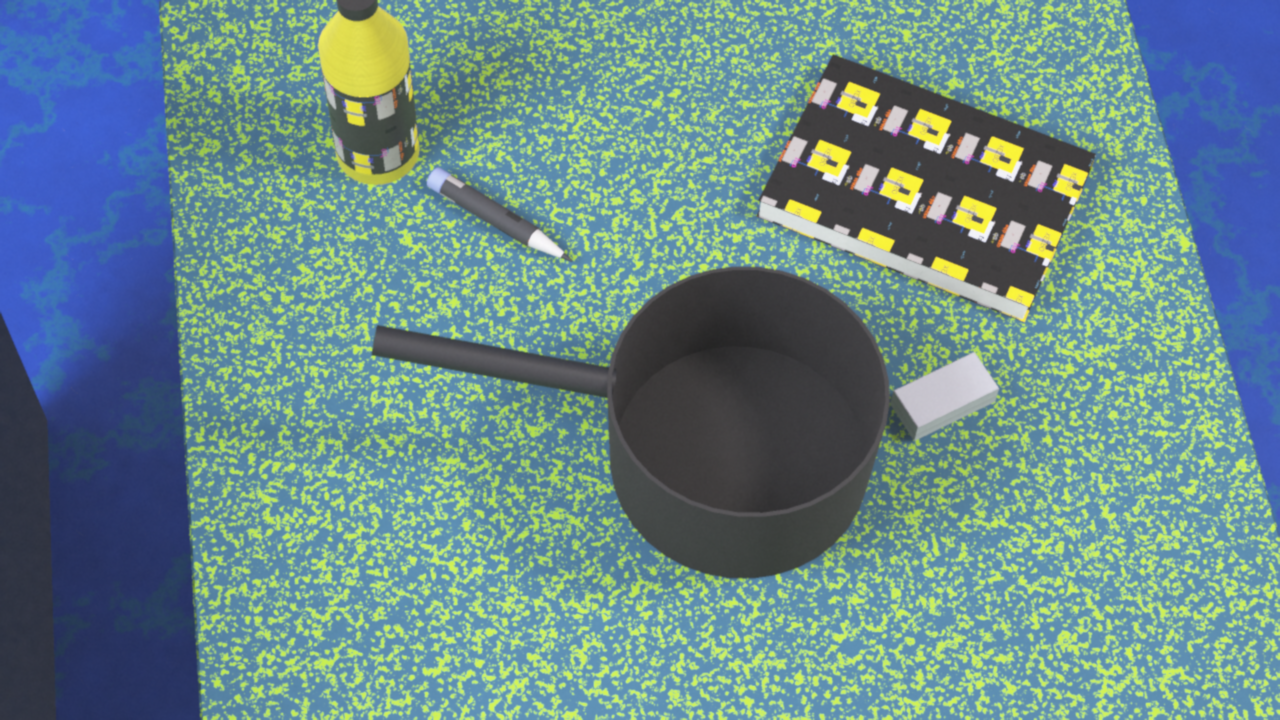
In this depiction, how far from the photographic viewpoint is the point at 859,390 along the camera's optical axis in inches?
71.39

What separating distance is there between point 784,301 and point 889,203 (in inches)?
6.29

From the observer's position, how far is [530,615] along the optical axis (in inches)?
69.64

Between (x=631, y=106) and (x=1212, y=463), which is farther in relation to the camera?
(x=631, y=106)

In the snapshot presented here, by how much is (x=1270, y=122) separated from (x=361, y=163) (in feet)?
4.44

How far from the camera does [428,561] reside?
178.7 centimetres

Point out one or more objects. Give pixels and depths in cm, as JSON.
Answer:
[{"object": "block", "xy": [944, 396], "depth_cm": 183.3}, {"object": "bottle", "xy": [369, 92], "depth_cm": 182.7}]

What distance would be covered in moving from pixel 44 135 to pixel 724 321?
4.133 feet

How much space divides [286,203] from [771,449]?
0.43 metres

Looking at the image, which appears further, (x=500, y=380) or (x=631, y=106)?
(x=631, y=106)

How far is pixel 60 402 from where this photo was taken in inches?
104.76

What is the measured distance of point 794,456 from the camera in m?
1.83

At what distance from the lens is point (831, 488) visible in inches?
71.53

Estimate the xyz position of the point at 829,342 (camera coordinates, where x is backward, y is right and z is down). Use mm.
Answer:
(-1816, 141, -13)

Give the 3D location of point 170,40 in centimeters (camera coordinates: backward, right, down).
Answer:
(-200.2, -38.4, -26.1)

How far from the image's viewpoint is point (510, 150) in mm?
1957

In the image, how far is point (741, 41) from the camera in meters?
2.01

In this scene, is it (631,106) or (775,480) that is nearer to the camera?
(775,480)
